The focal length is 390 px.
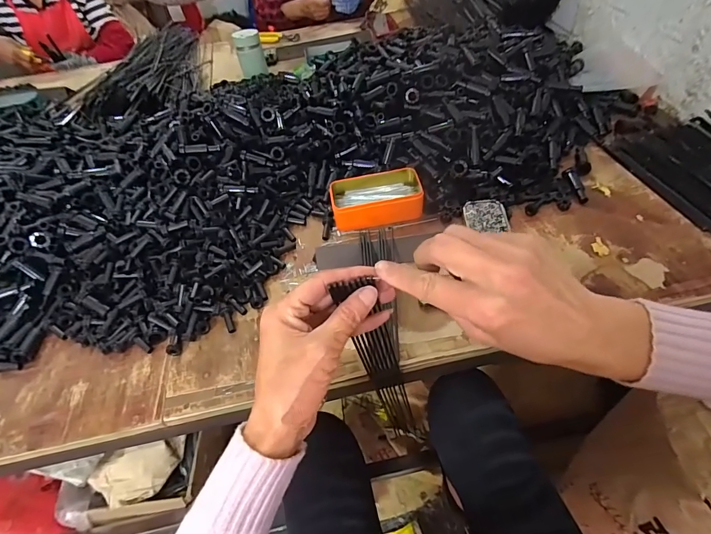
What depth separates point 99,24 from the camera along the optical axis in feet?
4.30

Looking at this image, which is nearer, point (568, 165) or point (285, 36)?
point (568, 165)

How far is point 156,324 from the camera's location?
0.51 m

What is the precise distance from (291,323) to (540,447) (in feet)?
3.22

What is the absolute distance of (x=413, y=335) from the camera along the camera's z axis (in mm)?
496

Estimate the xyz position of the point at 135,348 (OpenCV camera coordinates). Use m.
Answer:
(-0.294, 0.109, 0.517)

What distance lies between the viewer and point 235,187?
2.081 ft

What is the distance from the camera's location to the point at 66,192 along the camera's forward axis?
2.010ft

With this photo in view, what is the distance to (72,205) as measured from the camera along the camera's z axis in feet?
1.98

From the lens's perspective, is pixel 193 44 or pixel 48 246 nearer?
pixel 48 246

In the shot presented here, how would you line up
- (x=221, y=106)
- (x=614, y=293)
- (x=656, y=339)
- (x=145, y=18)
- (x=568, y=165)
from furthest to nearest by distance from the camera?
(x=145, y=18) → (x=221, y=106) → (x=568, y=165) → (x=614, y=293) → (x=656, y=339)

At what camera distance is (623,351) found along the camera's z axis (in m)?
0.24

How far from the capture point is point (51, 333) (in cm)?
54.2

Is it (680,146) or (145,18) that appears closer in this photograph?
(680,146)

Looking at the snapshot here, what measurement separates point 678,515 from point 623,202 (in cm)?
45.4

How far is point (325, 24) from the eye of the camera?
1176mm

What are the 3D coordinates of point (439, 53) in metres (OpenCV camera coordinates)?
(0.151, -0.384, 0.698)

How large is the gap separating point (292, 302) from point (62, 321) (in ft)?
1.48

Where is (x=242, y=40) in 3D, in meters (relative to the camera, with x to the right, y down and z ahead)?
(-0.263, -0.527, 0.902)

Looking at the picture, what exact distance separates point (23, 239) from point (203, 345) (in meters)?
0.34

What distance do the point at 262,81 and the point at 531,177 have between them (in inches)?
23.01

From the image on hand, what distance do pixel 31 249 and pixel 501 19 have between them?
3.277 feet

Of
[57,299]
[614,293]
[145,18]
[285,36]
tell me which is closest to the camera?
[614,293]
